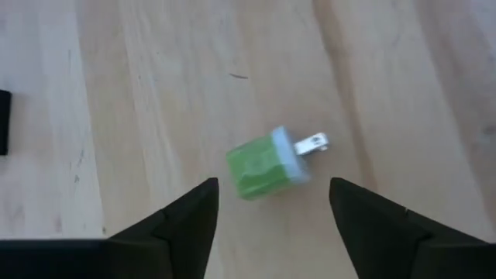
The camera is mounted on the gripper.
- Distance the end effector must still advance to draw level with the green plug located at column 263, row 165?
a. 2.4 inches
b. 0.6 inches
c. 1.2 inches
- b
